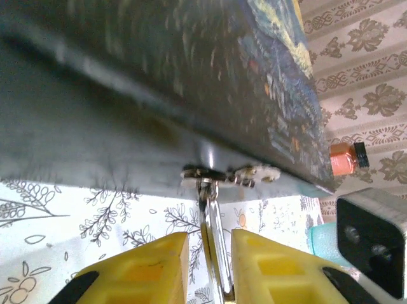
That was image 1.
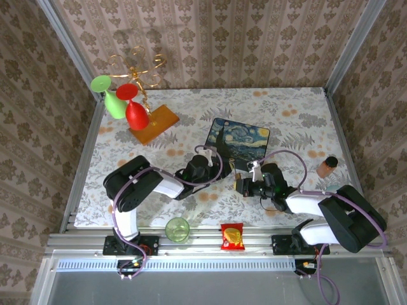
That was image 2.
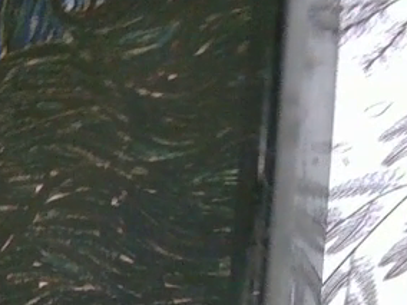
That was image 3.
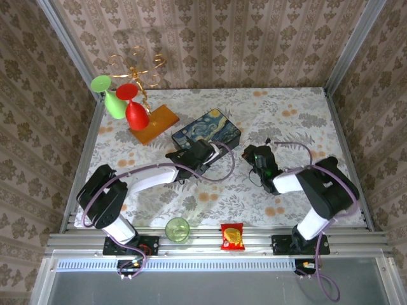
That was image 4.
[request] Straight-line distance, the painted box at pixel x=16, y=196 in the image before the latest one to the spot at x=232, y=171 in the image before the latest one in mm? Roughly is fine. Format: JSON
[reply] {"result_mm": 39}
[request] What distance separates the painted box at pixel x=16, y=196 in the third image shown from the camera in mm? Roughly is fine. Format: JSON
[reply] {"result_mm": 95}
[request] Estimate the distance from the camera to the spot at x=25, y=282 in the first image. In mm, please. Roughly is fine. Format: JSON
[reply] {"result_mm": 88}
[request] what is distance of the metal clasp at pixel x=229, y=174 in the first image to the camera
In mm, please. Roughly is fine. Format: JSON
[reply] {"result_mm": 88}
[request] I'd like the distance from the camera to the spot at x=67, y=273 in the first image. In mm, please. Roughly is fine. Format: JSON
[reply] {"result_mm": 100}
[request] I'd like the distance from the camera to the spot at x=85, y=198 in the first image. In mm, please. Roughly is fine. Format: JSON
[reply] {"result_mm": 113}
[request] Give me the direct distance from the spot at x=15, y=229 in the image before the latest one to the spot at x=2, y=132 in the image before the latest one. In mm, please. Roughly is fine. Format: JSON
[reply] {"result_mm": 18}
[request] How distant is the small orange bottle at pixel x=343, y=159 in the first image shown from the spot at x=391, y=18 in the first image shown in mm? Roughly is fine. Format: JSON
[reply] {"result_mm": 339}
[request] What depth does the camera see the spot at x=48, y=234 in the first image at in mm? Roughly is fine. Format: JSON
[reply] {"result_mm": 97}
